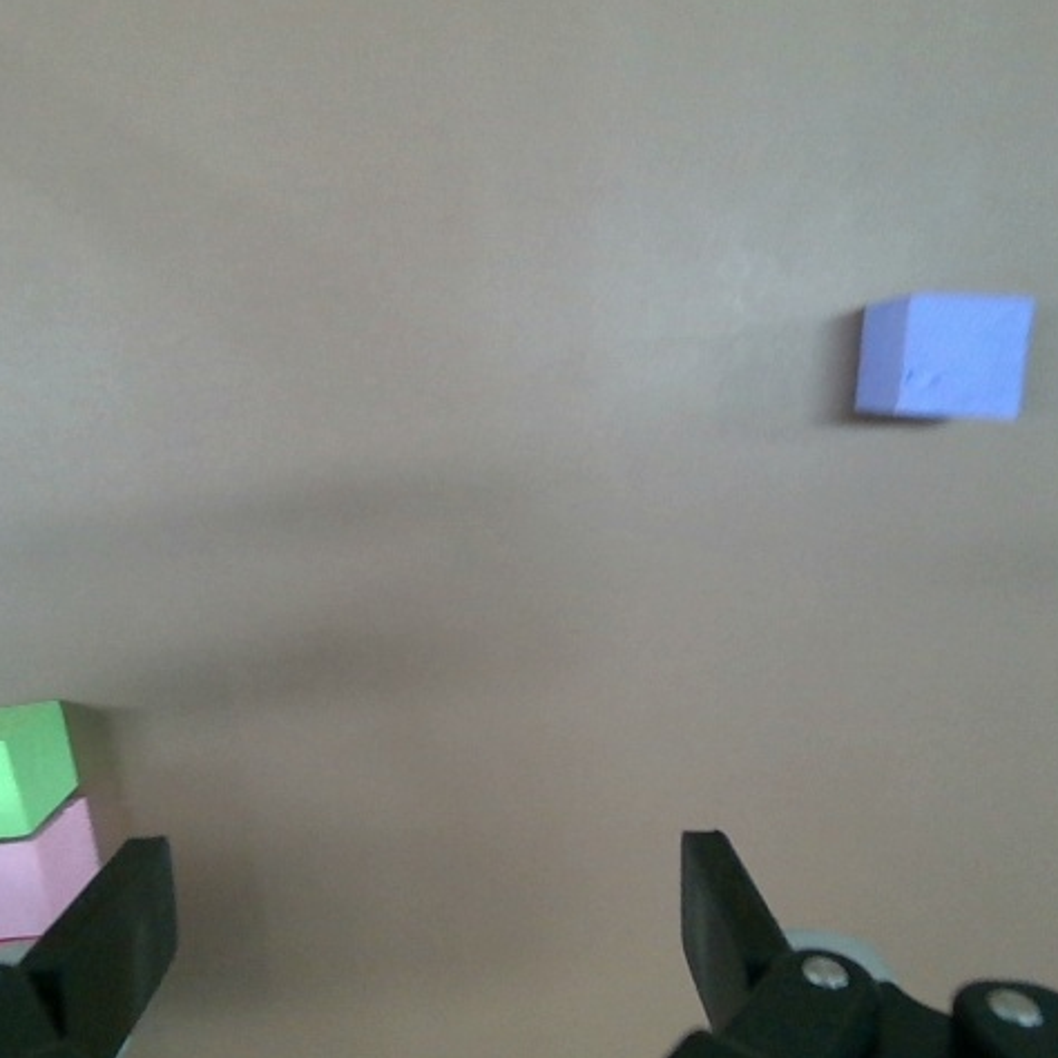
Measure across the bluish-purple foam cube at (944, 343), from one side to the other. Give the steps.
Actual size ≈ 6.0 cm
Edges: (942, 415), (947, 292)
Size in pixels = √((947 − 942)² + (415 − 292)²) = 123 px
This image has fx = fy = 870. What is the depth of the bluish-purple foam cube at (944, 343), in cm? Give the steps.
Depth = focal length × actual size ÷ size in pixels = 870 × 6.0 ÷ 123 = 42.4 cm
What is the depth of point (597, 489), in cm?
50.6
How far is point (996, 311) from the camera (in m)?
0.420
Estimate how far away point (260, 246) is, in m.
0.493
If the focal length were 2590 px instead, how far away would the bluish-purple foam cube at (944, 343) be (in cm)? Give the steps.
Depth = focal length × actual size ÷ size in pixels = 2590 × 6.0 ÷ 123 = 126.3 cm
